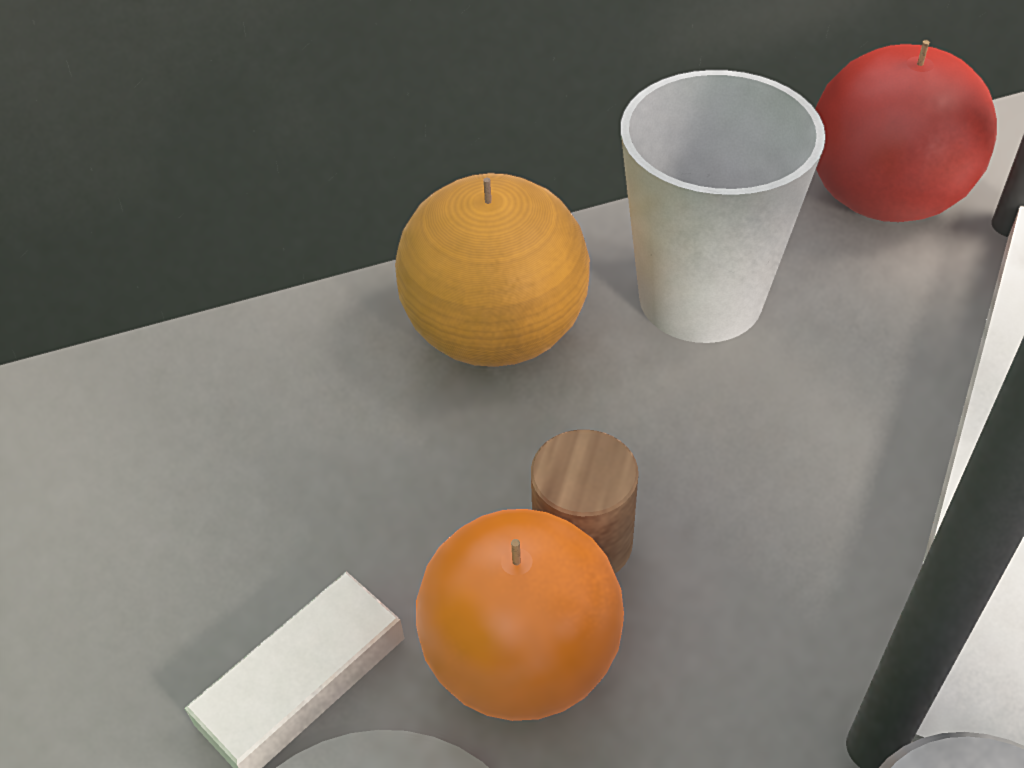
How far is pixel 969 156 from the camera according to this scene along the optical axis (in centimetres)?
46.6

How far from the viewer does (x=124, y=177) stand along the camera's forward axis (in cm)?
73.4

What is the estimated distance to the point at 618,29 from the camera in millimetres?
783

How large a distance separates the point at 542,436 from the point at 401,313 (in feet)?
0.29

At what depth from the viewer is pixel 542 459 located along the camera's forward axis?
0.38 metres

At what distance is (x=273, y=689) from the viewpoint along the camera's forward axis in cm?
35.9

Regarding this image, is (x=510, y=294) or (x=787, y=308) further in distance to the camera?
(x=787, y=308)

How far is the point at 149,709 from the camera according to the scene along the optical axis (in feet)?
1.22

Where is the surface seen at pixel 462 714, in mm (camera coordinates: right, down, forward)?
(-16, 105, 367)

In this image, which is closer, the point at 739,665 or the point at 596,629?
the point at 596,629

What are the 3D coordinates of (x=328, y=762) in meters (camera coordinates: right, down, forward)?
(-0.056, 0.116, 0.354)

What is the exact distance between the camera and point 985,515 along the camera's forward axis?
248mm

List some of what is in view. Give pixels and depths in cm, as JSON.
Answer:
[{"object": "block", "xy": [295, 674], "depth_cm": 36.2}, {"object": "cup", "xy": [708, 231], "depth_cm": 41.2}]

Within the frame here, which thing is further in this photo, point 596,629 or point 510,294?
point 510,294

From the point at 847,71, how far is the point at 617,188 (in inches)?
16.13

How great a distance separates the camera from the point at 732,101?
0.45 m

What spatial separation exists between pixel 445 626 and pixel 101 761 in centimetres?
12.3

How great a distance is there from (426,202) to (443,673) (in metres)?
0.18
